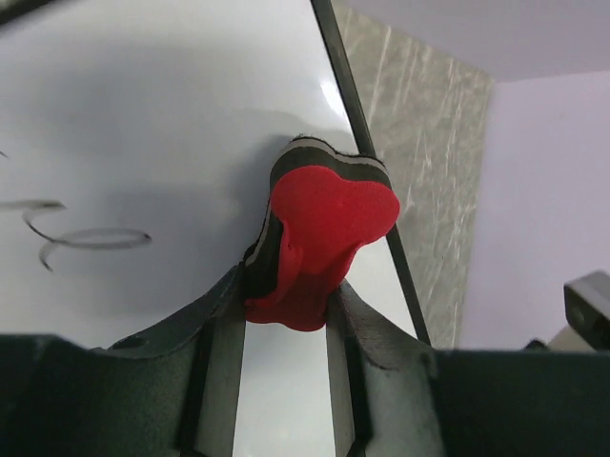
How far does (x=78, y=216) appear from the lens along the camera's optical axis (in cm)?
12.9

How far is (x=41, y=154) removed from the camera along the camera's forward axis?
4.71 inches

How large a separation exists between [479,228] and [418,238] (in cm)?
26.0

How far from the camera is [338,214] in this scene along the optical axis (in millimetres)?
107

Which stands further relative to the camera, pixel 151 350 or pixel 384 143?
pixel 384 143

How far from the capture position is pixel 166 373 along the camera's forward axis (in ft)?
0.203

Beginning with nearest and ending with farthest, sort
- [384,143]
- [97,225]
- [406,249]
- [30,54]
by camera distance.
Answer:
[30,54] < [97,225] < [384,143] < [406,249]

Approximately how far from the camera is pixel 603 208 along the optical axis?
577 millimetres

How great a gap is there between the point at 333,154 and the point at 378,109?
318 millimetres

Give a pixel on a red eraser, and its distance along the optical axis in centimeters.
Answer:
(330, 224), 10.9 centimeters

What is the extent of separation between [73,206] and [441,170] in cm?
50.2

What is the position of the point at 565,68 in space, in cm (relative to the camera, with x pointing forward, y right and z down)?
(55.1, 39.2, -24.4)

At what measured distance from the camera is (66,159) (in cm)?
12.2

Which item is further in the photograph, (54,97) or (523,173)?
(523,173)

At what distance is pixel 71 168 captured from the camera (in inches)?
4.86

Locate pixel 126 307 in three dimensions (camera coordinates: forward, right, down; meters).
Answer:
(0.144, -0.069, 0.030)

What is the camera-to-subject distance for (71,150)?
12.2cm

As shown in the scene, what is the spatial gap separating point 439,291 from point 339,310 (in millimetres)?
549

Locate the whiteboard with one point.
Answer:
(143, 115)
